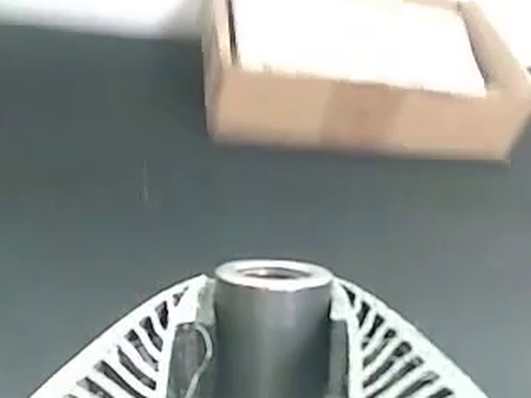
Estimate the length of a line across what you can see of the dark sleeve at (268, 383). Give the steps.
Real size ≈ 1.9 cm
Edge pixels: (214, 382), (329, 386)
Size in pixels = √((329 − 214)² + (386 − 382)²) = 115 px
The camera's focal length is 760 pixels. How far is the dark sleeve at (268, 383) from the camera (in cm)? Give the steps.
Depth = focal length × real size ÷ size in pixels = 760 × 1.9 ÷ 115 = 12.6 cm
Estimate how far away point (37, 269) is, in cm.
32.2
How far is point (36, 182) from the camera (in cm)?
35.5
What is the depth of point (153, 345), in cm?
11.2
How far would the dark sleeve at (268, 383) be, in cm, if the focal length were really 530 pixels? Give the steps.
Depth = focal length × real size ÷ size in pixels = 530 × 1.9 ÷ 115 = 8.8 cm
